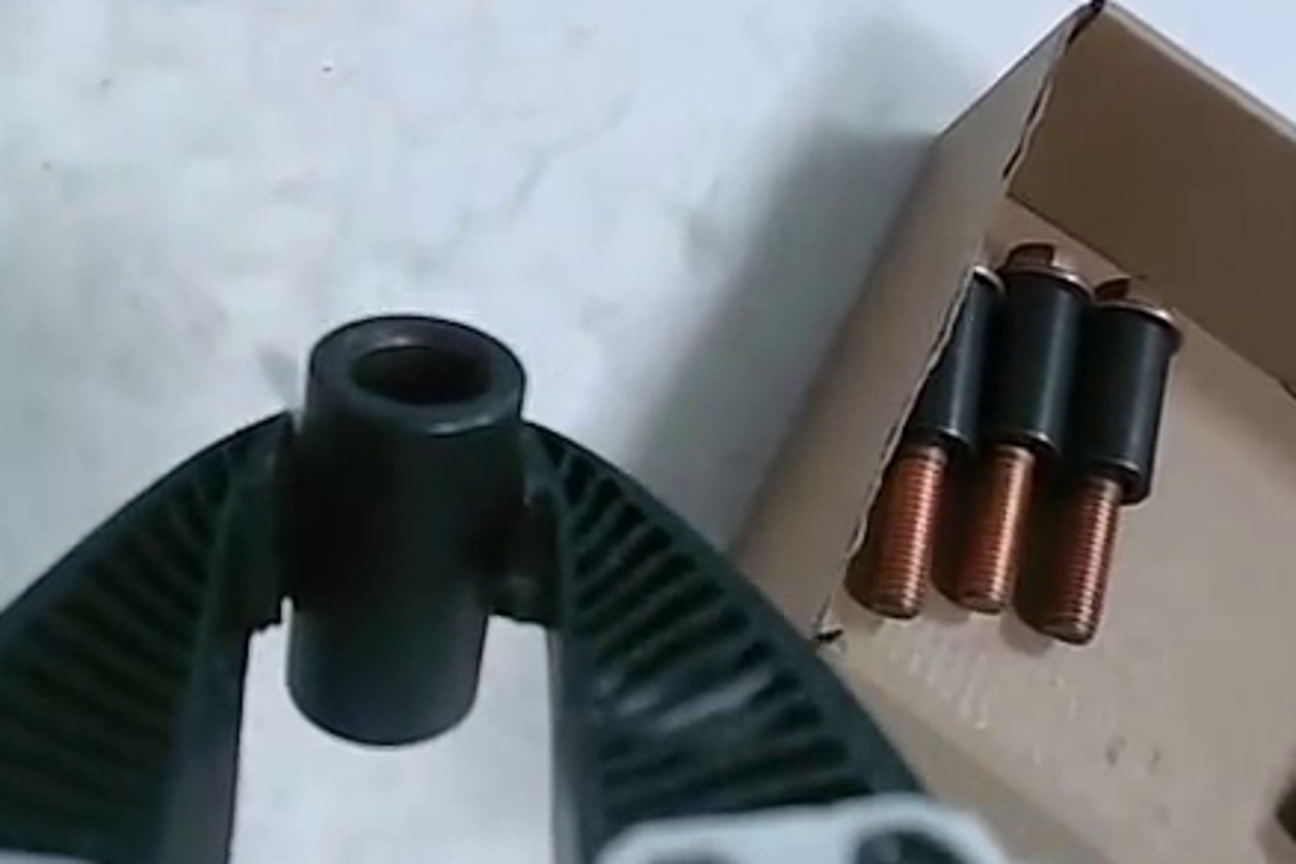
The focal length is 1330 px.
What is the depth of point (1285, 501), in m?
0.268
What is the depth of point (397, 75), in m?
0.257
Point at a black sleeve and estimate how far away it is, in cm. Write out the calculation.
Pixel: (403, 537)
Edges: (417, 318), (417, 741)
Size in pixels = 741 - 318 = 423 px
True size: about 4.1 cm
Distance = focal length * true size / size in pixels = 1330 * 4.1 / 423 = 12.9 cm
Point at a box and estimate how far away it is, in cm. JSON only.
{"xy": [1205, 181], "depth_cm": 25.9}
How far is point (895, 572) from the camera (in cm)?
22.6
